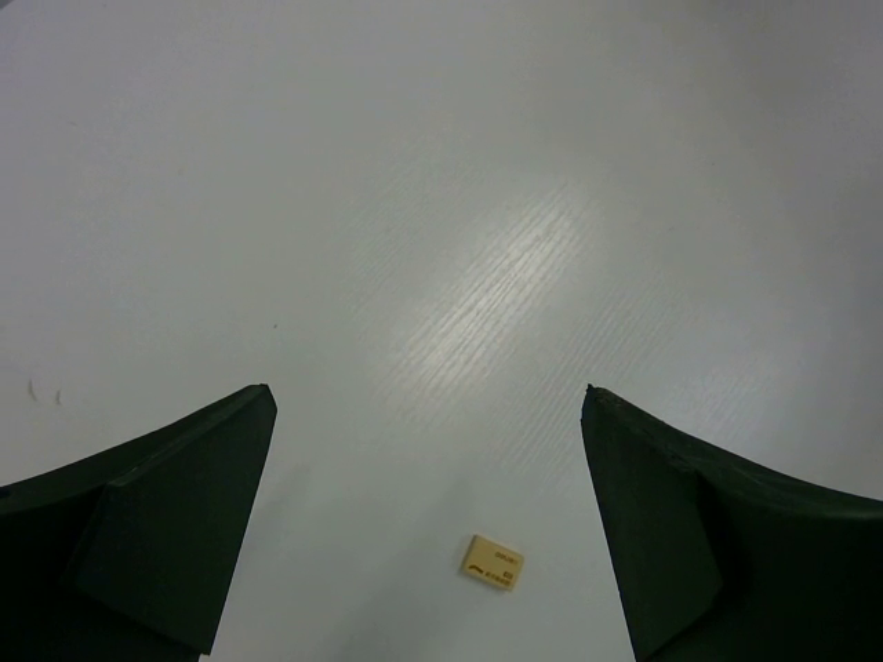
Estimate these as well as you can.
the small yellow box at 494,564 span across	2 cm.
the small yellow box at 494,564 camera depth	33 cm.
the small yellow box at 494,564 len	3 cm.
